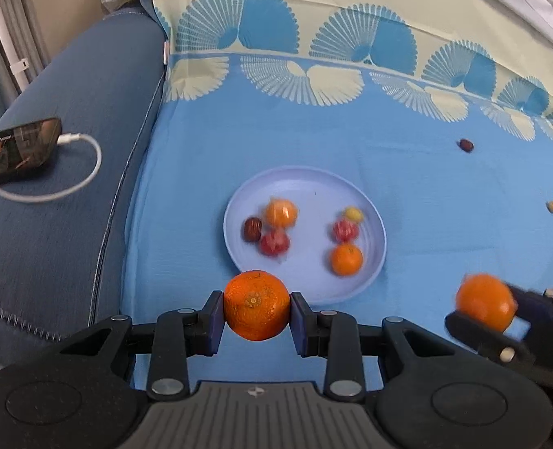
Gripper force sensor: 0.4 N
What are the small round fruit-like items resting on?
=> A pale round plate.
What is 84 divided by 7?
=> It's 12.
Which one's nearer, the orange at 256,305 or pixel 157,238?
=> orange at 256,305
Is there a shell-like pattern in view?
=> Yes, there is.
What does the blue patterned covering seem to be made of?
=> It seems to be made of fabric.
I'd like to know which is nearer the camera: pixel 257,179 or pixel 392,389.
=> pixel 392,389
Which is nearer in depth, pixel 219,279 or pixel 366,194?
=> pixel 219,279
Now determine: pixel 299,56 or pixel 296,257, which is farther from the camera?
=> pixel 299,56
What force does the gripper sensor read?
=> The gripper force sensor reads 0.4 N.
